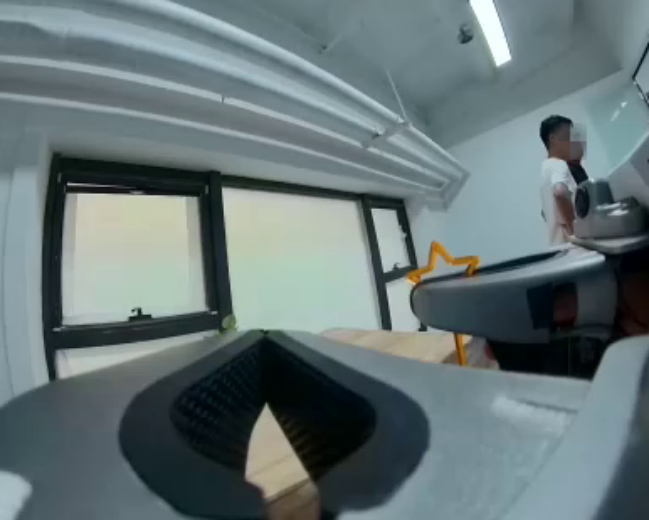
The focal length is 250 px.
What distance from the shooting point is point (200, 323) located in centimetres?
124.0

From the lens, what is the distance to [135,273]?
104.4cm

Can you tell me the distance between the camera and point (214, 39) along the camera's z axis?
624 mm

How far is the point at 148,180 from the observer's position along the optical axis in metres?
1.061

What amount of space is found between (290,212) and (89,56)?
60.04 inches

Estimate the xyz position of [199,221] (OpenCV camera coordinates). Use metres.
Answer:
(-0.712, -0.205, 1.323)

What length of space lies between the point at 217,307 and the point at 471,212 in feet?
11.309

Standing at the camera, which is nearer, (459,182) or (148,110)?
(148,110)

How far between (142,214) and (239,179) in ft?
2.157

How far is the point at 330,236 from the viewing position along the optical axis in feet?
6.996

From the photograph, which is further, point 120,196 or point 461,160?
point 461,160

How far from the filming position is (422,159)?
2428 millimetres

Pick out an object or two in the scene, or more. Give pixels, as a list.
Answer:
- star (451, 268)
- person (557, 185)

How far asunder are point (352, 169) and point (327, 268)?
821mm

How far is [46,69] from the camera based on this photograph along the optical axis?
420 millimetres

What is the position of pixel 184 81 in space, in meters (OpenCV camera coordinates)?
(-0.551, -0.723, 0.758)

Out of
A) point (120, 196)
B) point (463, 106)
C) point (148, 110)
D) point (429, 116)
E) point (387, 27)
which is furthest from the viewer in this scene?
point (429, 116)

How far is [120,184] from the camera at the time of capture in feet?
3.115
